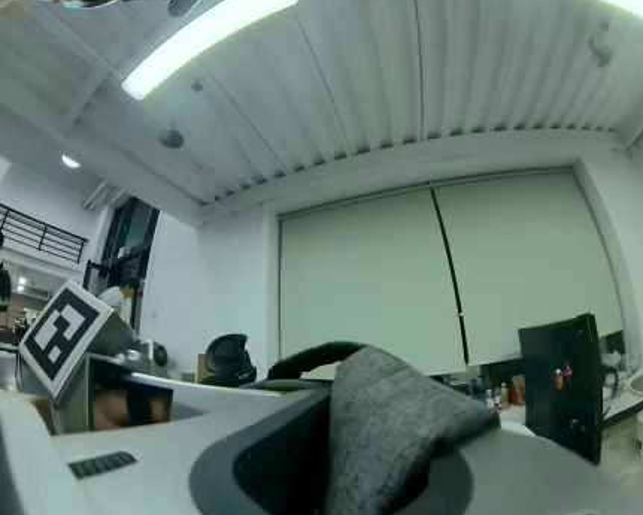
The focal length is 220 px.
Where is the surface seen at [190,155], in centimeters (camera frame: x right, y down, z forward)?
(-133.0, -104.3, 205.1)

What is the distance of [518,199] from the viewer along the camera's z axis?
1.751 meters

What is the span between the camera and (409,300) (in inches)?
72.89

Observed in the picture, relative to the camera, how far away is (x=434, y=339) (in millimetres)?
1670

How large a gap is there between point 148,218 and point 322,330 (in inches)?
179.82

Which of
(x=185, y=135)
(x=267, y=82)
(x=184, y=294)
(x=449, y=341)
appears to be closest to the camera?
(x=267, y=82)

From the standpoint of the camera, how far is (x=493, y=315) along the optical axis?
1551 millimetres

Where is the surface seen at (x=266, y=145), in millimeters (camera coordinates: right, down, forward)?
(-536, -1083, 2064)

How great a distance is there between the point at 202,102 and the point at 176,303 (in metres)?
2.332

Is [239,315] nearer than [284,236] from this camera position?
Yes

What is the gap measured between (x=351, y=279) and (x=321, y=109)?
153.0 cm

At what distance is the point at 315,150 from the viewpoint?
7.088 ft

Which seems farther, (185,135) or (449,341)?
(185,135)

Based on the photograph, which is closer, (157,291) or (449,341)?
(449,341)

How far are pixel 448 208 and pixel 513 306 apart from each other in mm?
1091

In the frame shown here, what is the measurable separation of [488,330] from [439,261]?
28.89 inches

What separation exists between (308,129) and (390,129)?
2.481 feet

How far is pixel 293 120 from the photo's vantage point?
5.973 feet

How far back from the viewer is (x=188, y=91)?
142.8 centimetres

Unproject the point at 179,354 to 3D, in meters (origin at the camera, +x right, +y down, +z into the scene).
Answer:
(-1.748, 1.147, 2.364)

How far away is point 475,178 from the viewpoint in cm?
195.9

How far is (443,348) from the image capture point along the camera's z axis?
5.306 ft

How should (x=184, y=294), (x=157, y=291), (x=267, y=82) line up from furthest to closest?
(x=157, y=291), (x=184, y=294), (x=267, y=82)
